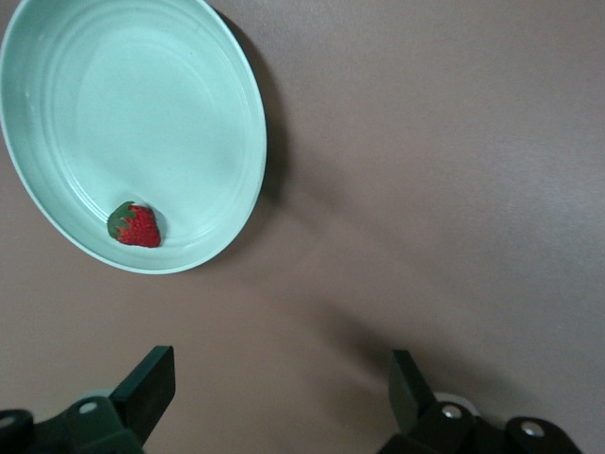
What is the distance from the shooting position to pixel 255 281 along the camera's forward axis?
0.934 ft

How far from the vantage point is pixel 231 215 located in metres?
0.253

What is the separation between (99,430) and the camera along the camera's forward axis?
96mm

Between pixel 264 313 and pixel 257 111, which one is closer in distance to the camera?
pixel 257 111

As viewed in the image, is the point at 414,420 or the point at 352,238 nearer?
the point at 414,420

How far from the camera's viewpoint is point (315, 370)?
0.982ft

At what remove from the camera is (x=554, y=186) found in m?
0.219

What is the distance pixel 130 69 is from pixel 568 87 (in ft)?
0.890

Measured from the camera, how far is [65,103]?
0.870ft

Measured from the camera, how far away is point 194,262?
26.0cm

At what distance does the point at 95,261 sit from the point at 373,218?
9.43 inches

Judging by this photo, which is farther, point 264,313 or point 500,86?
point 264,313

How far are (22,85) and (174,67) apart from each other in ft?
0.371

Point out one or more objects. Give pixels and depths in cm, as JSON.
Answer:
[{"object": "plate", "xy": [58, 58], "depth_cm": 25.2}]

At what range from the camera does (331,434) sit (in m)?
0.318

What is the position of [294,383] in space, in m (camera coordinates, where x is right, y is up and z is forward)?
(-0.009, -0.129, 0.309)

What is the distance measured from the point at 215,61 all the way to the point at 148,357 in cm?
18.1

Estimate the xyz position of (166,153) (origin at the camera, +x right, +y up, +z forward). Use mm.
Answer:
(-99, 55, 262)
